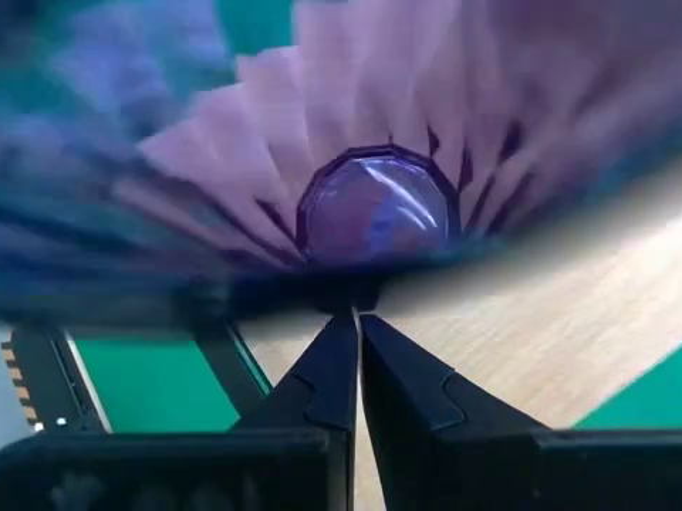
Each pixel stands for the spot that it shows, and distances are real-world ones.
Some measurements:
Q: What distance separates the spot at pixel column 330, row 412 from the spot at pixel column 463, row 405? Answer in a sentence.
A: The distance is about 1.9 cm.
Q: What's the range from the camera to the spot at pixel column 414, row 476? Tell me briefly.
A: About 7.0 cm.
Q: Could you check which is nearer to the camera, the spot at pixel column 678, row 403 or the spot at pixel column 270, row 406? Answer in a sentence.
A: It looks like the spot at pixel column 270, row 406 is nearer.
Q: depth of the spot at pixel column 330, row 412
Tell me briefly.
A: Around 6.2 cm.
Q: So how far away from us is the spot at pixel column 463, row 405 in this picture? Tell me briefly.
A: 6.6 cm, roughly.
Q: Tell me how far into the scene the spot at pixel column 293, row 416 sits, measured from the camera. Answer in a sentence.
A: I'd estimate 6.1 cm.
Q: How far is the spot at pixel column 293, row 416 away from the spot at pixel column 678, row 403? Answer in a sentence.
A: I get 30.6 cm.
